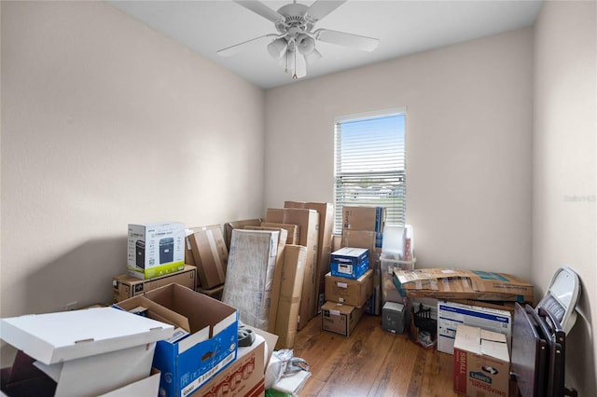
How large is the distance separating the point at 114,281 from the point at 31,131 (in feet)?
4.16

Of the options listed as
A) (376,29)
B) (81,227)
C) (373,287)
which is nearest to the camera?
(81,227)

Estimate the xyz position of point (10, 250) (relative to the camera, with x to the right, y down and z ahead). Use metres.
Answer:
(-1.95, 0.35, 1.82)

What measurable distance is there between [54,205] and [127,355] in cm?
171

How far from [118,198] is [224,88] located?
1888 millimetres

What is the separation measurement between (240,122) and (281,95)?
793 millimetres

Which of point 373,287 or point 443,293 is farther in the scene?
point 373,287

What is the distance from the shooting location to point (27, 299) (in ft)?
6.23

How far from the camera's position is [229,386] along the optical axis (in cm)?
122

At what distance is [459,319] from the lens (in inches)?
92.6

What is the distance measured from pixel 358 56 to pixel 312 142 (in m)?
1.18

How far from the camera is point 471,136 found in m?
2.83

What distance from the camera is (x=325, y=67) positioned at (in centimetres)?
342

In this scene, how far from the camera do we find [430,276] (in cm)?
261

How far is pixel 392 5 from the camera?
7.43 ft

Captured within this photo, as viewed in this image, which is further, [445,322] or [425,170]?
[425,170]

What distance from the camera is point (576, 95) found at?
158 cm

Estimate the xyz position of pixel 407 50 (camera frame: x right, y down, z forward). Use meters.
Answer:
(1.22, -1.66, 3.02)

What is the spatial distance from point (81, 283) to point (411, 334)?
2952 mm

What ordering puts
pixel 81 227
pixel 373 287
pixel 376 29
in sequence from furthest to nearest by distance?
1. pixel 373 287
2. pixel 376 29
3. pixel 81 227

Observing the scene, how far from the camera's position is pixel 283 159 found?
4.00 meters

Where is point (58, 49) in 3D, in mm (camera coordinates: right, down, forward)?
(-1806, -1118, 2023)

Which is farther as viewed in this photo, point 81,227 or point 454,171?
point 454,171
